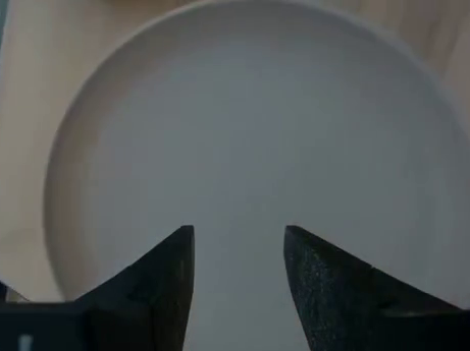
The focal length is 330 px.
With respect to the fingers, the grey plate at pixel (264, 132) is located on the right.
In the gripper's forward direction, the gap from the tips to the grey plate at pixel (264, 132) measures 9.6 cm.
